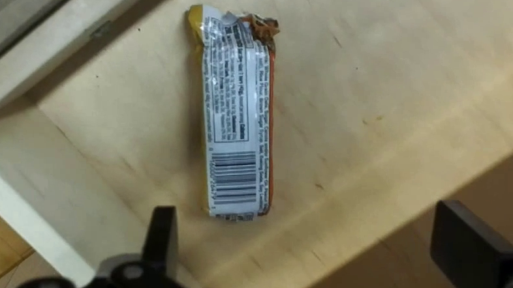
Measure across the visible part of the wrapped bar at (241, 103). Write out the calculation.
Actual size: about 11.8 cm
Edge pixels: (232, 13), (254, 218)
Apparent size = sqrt((254 - 232)^2 + (218 - 13)^2) = 206 px
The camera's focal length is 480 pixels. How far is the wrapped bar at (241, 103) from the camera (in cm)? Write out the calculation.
Depth = focal length * actual size / apparent size = 480 * 11.8 / 206 = 27.5 cm
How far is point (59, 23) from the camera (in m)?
0.174
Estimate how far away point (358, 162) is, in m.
0.302
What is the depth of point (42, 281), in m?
0.110
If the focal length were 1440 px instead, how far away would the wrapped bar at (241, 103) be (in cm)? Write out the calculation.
Depth = focal length * actual size / apparent size = 1440 * 11.8 / 206 = 82.5 cm
